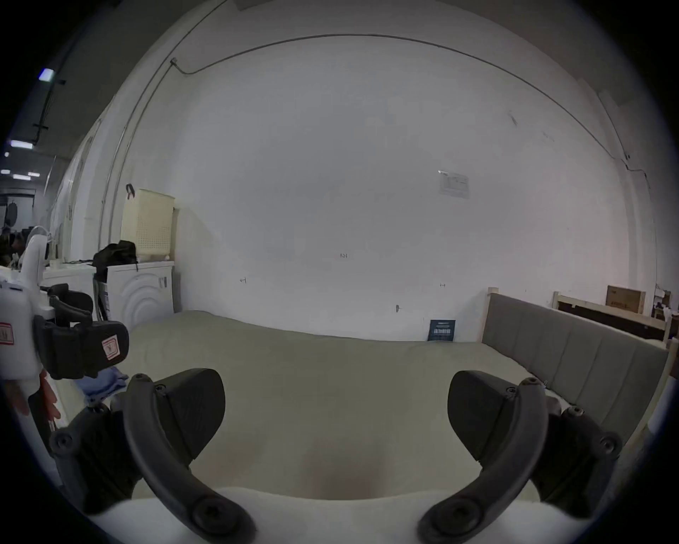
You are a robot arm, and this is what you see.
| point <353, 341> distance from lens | 41.1 in |
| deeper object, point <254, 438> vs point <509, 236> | point <509, 236> |
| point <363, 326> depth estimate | 44.8 in |
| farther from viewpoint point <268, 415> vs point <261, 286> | point <261, 286> |
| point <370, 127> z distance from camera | 41.9 in |
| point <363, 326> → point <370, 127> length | 49.0 in |
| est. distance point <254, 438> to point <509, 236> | 64.5 in |
